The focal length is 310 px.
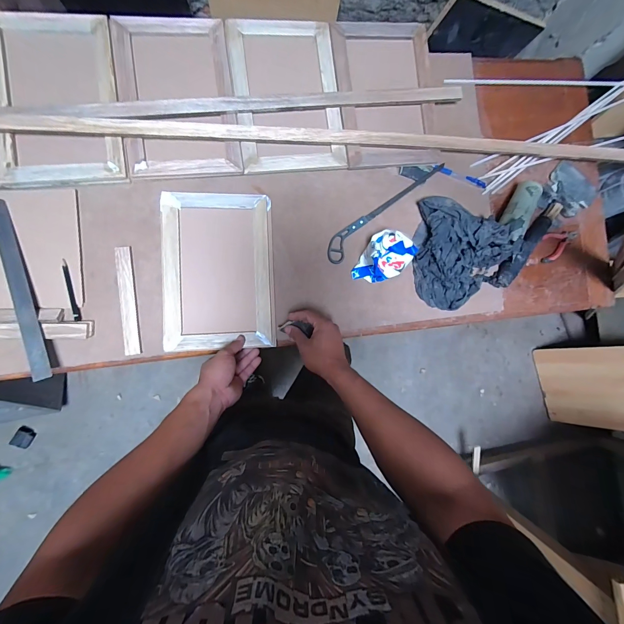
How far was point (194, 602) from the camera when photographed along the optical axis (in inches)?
8.02

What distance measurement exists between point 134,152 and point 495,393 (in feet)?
5.502

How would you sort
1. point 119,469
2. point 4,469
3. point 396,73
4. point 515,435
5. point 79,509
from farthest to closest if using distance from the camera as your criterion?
point 515,435
point 4,469
point 396,73
point 119,469
point 79,509

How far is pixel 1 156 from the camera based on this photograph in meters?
0.537

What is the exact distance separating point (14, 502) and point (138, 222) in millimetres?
1420

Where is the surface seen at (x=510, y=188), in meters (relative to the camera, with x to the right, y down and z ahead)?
(0.459, -0.285, 0.716)

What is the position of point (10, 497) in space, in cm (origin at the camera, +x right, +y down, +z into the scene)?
(-118.5, 73.0, 122.0)

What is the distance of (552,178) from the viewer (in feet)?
2.412

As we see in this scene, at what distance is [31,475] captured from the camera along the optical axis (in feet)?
4.042

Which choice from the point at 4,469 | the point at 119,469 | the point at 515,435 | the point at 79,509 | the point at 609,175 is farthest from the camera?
the point at 515,435

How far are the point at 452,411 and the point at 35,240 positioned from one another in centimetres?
161.1

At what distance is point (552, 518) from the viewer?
4.331 feet

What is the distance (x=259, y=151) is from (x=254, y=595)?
645 millimetres

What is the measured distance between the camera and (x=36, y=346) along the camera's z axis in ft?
1.706

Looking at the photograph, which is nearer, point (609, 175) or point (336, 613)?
point (336, 613)

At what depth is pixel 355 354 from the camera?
1418mm

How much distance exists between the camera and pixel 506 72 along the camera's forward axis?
740 millimetres

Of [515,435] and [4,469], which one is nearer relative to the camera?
[4,469]

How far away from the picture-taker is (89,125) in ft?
1.795

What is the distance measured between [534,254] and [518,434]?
1207mm

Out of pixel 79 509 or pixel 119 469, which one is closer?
pixel 79 509

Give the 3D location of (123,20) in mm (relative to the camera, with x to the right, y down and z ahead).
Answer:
(-356, -552, 585)

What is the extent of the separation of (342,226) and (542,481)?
4.770 feet
